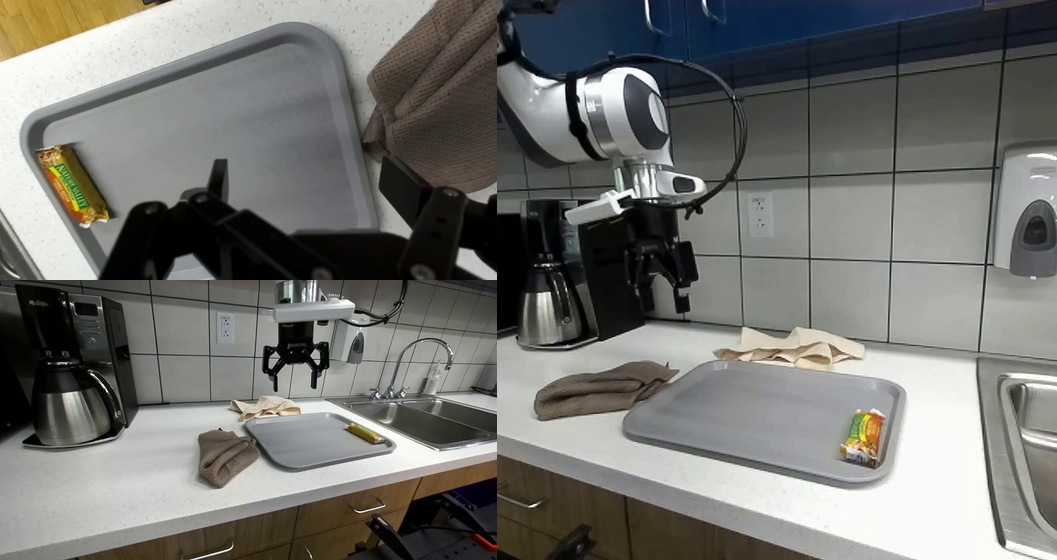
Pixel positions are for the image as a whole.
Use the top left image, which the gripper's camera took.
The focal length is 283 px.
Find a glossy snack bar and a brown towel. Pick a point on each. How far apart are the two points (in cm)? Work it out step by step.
Glossy snack bar: pixel (74, 185), depth: about 36.5 cm
Brown towel: pixel (442, 116), depth: about 27.6 cm
Difference across the image: about 42.2 cm
Depth difference = 36.5 - 27.6 = 8.9 cm
Total distance = sqrt(difference across the image^2 + depth difference^2) = sqrt(42.2^2 + 8.9^2) = 43.1 cm
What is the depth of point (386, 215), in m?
0.36
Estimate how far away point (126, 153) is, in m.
0.37
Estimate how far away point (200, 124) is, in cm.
34.5
